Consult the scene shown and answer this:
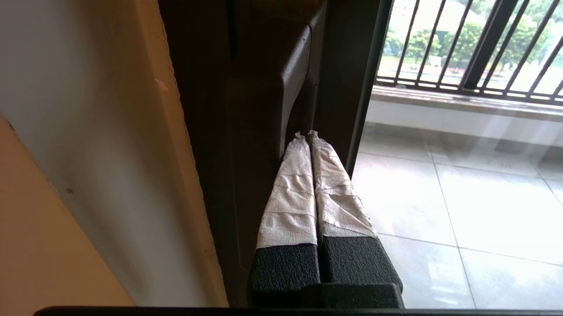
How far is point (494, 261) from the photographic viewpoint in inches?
57.20

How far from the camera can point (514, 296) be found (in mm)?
1323

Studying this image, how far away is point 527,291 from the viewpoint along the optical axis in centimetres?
133.9

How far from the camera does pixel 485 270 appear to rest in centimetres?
141.8

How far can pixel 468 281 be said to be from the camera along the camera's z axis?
1380 mm

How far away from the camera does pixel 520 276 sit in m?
1.391

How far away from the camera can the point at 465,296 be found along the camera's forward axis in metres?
1.322

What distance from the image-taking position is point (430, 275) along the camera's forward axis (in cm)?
139.8
